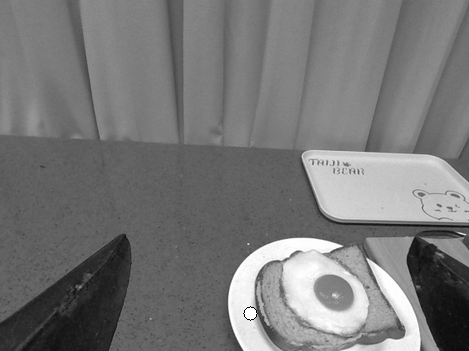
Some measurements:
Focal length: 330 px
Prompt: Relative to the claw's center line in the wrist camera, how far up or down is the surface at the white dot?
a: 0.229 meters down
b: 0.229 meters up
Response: a

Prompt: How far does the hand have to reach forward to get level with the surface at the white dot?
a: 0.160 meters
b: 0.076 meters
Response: a

